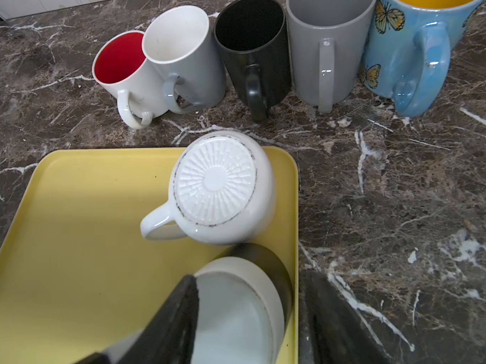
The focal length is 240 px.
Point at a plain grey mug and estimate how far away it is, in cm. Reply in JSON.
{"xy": [328, 50], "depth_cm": 20.9}
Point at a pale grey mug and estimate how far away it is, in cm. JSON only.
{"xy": [196, 65], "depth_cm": 26.1}
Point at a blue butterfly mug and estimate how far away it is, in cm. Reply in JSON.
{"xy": [424, 50], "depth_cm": 19.2}
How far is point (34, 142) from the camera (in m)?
0.39
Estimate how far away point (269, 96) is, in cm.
29.7
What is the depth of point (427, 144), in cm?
25.9
